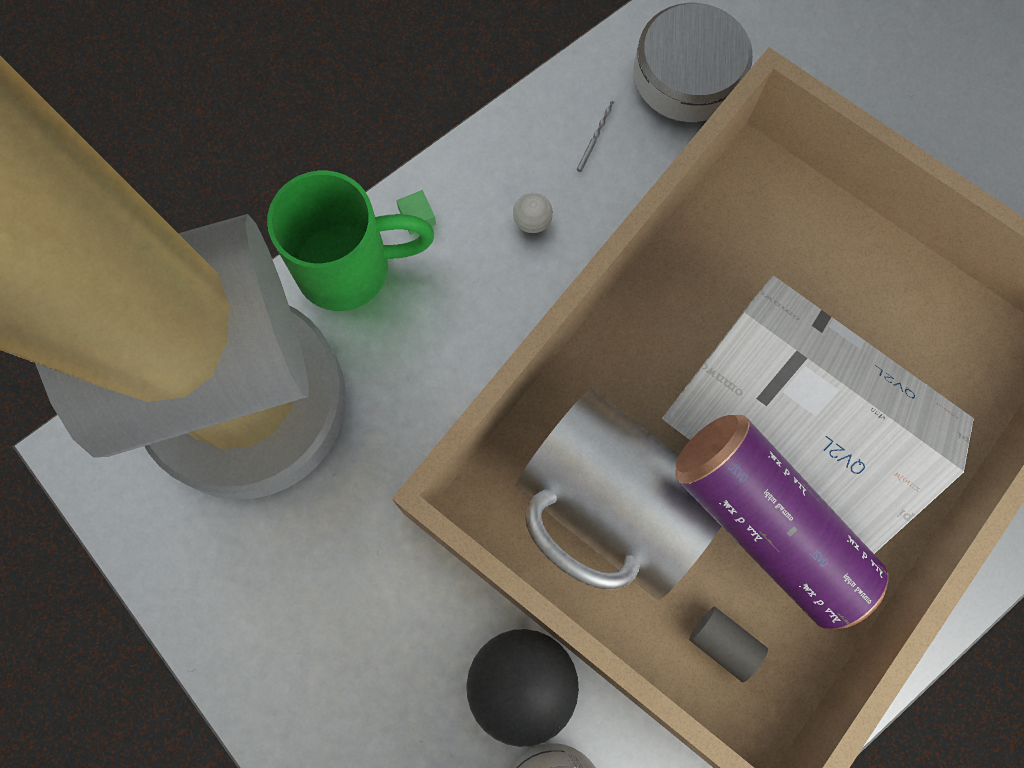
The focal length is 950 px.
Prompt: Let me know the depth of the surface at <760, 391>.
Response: 23 inches

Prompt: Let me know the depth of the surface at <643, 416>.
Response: 26 inches

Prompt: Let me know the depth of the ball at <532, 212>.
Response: 27 inches

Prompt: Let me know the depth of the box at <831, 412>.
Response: 22 inches

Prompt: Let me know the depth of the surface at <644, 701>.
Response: 21 inches

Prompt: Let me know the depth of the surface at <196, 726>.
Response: 51 inches

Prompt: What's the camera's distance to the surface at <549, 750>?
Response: 22 inches

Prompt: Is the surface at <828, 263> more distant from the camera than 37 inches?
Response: No

